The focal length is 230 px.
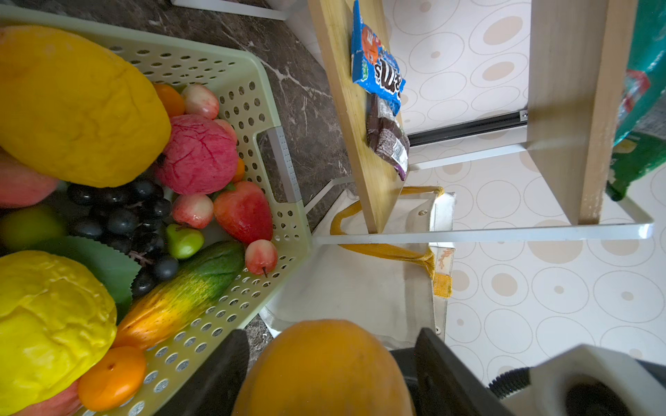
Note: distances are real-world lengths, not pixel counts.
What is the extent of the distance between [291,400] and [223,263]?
0.616ft

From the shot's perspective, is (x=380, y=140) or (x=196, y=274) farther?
(x=380, y=140)

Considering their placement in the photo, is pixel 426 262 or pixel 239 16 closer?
pixel 426 262

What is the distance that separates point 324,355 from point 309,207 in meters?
0.357

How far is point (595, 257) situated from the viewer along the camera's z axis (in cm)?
55.9

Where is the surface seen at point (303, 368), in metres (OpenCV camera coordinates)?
(-0.008, 0.042, 0.065)

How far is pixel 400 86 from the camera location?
0.291 metres

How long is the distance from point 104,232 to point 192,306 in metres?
0.083

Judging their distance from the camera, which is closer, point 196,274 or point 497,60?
point 196,274

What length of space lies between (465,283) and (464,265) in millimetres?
48

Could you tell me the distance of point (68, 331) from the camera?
113mm

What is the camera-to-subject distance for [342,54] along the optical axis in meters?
0.208

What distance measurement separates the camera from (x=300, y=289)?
1.102ft

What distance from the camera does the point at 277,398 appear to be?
0.202ft

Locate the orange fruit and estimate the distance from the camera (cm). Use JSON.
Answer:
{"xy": [324, 371], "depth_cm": 6.5}

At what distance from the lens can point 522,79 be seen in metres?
0.532

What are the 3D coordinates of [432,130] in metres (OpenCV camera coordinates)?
(0.340, -0.241, 0.772)

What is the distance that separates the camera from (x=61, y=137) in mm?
106
